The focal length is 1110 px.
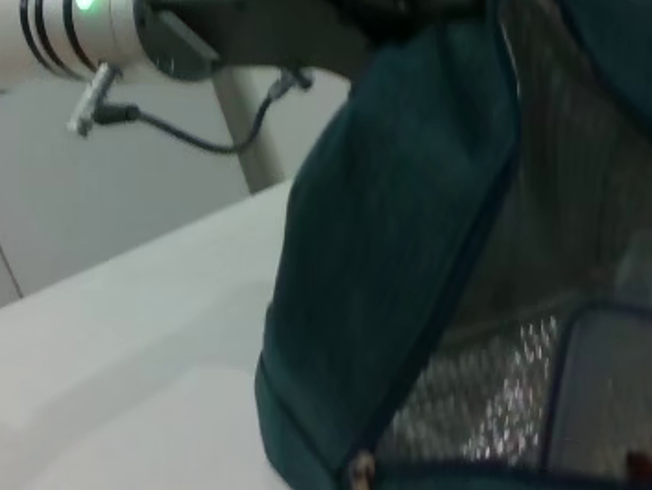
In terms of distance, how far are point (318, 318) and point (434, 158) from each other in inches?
2.70

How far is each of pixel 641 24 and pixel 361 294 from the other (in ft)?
0.360

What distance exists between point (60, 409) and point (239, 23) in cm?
39.2

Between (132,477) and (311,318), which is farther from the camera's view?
(132,477)

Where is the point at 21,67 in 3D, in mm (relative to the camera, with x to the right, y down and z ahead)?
(-132, -77, 478)

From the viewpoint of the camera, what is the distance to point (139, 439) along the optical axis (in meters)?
0.655

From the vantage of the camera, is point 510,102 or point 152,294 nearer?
point 510,102

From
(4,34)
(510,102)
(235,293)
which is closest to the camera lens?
(510,102)

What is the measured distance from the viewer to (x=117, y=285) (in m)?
0.843

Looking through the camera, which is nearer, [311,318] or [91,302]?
[311,318]

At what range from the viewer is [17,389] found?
74.0 cm

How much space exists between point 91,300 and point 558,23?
0.588 meters

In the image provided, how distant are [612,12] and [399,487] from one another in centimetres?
15.5

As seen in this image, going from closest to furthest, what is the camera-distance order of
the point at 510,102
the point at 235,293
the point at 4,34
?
the point at 510,102
the point at 4,34
the point at 235,293

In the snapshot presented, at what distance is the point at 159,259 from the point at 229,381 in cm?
20.5

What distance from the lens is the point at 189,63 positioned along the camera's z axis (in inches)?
16.43

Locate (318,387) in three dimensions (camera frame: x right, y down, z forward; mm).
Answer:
(-2, 45, 359)

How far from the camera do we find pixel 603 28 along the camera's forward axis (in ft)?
0.977

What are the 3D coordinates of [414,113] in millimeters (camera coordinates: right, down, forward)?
(25, -37, 312)

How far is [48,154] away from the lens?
1489 millimetres

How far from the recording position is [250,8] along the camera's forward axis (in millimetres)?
374

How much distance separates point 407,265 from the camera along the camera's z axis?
1.059 feet

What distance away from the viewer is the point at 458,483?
339mm
